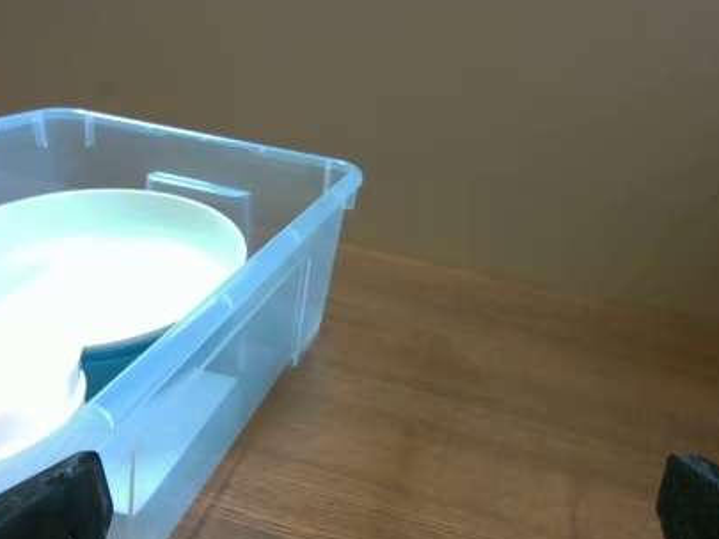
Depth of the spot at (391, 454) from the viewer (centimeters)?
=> 35.9
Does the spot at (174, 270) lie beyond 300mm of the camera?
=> yes
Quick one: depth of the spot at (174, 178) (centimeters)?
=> 48.3
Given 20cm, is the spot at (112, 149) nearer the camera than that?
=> no
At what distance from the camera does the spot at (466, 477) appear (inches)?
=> 13.7
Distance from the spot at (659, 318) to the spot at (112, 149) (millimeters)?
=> 538
